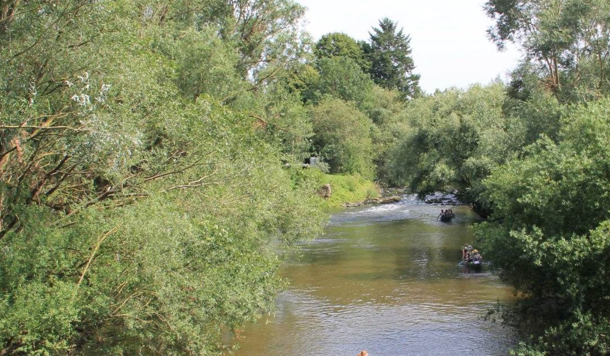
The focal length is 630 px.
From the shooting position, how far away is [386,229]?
41824 millimetres

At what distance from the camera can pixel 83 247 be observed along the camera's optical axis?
15119mm

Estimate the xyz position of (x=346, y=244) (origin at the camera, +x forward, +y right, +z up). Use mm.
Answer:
(36645, 2393, -3905)

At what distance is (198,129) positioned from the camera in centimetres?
1754

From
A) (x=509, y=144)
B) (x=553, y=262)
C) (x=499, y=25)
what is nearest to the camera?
(x=553, y=262)

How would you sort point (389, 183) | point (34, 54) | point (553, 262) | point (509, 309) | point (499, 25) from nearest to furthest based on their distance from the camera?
point (34, 54), point (553, 262), point (509, 309), point (499, 25), point (389, 183)

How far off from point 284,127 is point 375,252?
28.7ft

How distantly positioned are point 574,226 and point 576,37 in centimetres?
1514

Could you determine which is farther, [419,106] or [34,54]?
[419,106]

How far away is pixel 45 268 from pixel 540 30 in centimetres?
2616

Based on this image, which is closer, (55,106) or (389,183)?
(55,106)

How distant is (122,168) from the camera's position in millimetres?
14572

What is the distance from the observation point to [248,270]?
59.3ft

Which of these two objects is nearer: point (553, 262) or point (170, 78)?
point (553, 262)

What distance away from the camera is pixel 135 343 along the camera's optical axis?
16973 mm

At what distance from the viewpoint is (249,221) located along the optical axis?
19290mm

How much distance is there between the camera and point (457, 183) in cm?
4255

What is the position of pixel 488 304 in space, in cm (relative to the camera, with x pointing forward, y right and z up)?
(2412, 704, -486)

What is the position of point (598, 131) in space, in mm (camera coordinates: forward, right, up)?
(17877, 8229, 1285)

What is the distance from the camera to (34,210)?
50.2 feet

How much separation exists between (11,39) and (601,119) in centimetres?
1552

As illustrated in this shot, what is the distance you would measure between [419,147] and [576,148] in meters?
28.0

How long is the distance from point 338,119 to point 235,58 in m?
37.5
